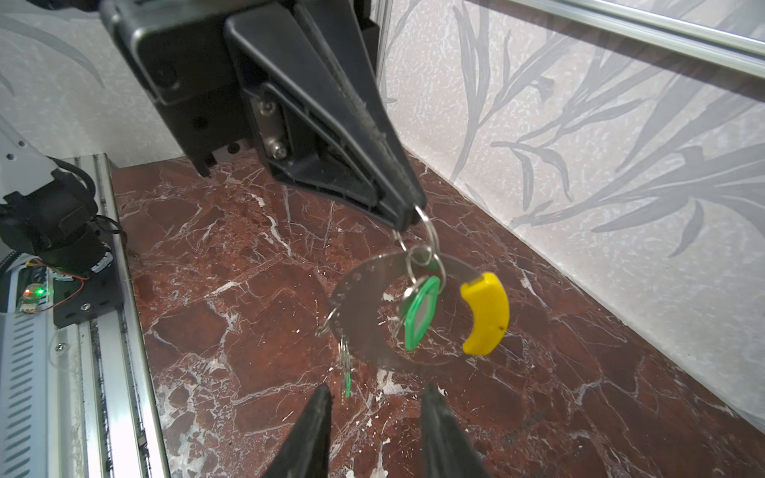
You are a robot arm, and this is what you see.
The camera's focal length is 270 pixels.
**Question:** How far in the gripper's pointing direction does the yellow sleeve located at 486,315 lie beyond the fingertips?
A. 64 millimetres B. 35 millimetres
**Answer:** B

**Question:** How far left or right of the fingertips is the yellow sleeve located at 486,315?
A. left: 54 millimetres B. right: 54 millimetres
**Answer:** B

